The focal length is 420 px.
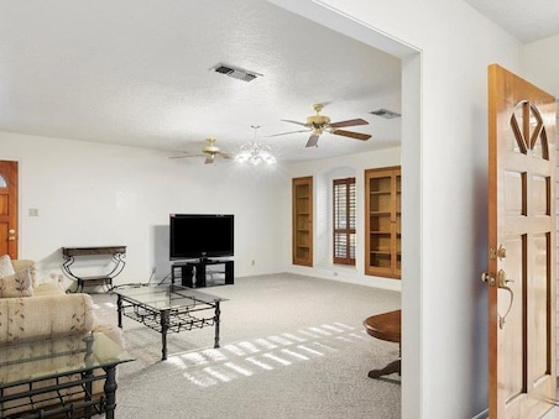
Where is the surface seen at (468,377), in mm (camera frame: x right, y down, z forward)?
(1079, 962, 2311)

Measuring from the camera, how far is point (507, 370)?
6.93ft

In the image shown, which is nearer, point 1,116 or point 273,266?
point 1,116

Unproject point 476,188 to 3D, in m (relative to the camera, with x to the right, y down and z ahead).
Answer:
(1.16, -0.12, 2.40)

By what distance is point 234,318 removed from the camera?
5089mm

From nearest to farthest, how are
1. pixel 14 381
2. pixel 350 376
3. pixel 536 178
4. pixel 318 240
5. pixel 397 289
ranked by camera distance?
pixel 14 381
pixel 536 178
pixel 350 376
pixel 397 289
pixel 318 240

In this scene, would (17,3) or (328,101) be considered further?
(328,101)

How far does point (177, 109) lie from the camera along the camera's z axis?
4.80 metres

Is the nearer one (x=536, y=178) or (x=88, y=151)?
(x=536, y=178)

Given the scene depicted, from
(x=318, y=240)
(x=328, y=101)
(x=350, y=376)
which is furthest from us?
(x=318, y=240)

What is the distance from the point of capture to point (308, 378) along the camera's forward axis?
3.15 meters

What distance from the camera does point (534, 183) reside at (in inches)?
92.5

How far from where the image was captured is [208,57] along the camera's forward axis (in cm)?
328

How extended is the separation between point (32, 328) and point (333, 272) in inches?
247

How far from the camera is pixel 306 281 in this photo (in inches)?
315

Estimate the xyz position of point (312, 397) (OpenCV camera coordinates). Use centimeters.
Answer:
(23, 128, 281)

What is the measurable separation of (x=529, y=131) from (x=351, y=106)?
7.94 feet

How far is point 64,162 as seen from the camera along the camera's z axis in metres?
6.81

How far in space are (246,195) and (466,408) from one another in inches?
270

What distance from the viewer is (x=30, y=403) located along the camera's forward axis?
214 centimetres

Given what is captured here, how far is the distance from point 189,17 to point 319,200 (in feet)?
20.5

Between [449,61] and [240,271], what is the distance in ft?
22.9

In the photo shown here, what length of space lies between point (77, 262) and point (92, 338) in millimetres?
4947
